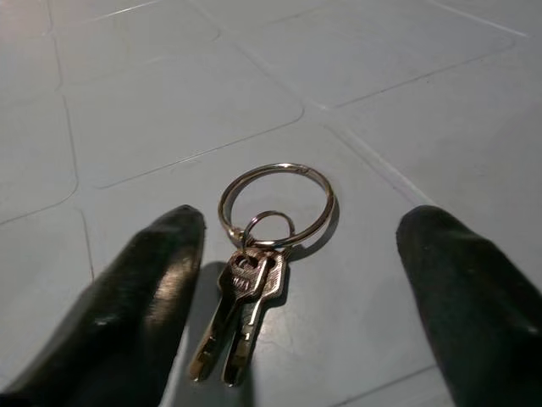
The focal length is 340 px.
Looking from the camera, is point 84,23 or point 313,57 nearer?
point 313,57

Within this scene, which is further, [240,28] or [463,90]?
[240,28]

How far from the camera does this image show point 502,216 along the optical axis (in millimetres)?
113

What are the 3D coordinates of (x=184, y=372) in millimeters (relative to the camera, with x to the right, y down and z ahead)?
(-24, 48, 95)

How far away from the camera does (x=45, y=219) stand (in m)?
0.143

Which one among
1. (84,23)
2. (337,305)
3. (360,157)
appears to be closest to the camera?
(337,305)

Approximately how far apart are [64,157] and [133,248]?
0.124 metres

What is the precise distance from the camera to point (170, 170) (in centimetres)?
15.1

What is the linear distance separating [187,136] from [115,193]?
42mm

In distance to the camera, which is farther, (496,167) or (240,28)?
(240,28)

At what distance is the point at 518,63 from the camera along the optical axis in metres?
0.163

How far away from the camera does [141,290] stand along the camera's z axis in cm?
6.4

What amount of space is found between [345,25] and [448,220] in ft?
0.557

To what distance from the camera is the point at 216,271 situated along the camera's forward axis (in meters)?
0.116

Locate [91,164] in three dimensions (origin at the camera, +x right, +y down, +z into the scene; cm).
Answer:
(-8.4, -1.6, 16.2)

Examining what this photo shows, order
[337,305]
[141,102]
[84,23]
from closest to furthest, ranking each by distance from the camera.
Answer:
1. [337,305]
2. [141,102]
3. [84,23]

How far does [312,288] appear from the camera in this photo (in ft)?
0.353

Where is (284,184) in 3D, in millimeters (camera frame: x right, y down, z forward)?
(6, -6, 136)

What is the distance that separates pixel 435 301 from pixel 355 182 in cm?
6.1

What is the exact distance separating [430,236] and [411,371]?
36 mm

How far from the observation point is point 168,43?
23.3cm

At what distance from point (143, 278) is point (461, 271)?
63 mm

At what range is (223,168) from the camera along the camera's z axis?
5.80 inches
